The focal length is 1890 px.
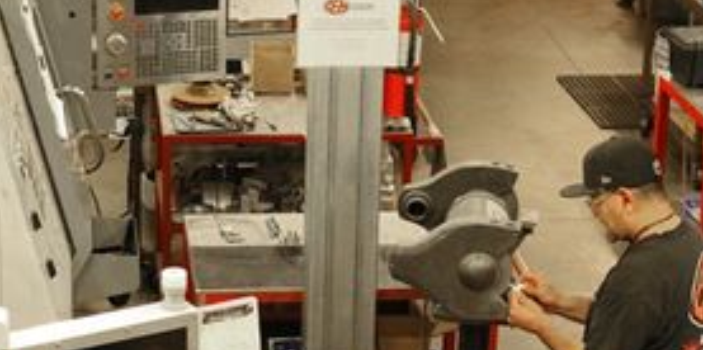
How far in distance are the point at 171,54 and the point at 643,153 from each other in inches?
71.8

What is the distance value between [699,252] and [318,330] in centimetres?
108

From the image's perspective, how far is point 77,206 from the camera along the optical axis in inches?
210

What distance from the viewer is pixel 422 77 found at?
9.99 meters

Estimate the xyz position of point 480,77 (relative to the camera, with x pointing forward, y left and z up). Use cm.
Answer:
(1007, -68, 52)

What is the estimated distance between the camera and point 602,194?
455 cm

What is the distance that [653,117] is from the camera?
895 cm

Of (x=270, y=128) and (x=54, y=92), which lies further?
(x=270, y=128)

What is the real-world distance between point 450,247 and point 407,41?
9.95 ft

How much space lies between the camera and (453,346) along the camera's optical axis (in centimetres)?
590

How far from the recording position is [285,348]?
571cm

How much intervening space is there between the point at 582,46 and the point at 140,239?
382 centimetres

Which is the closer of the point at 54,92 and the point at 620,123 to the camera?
the point at 54,92

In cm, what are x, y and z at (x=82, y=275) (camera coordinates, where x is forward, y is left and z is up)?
(550, 79, -29)

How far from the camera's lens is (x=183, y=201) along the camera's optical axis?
744cm

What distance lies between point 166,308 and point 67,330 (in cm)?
21

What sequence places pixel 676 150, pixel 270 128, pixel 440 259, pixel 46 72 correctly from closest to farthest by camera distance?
pixel 440 259
pixel 46 72
pixel 270 128
pixel 676 150

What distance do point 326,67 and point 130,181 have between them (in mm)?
3224

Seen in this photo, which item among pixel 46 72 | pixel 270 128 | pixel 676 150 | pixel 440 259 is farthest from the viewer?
pixel 676 150

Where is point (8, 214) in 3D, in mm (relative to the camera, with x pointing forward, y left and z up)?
(4305, 784, -90)

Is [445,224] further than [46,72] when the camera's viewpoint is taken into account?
No

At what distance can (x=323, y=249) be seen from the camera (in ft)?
16.3

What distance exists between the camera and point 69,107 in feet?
18.7
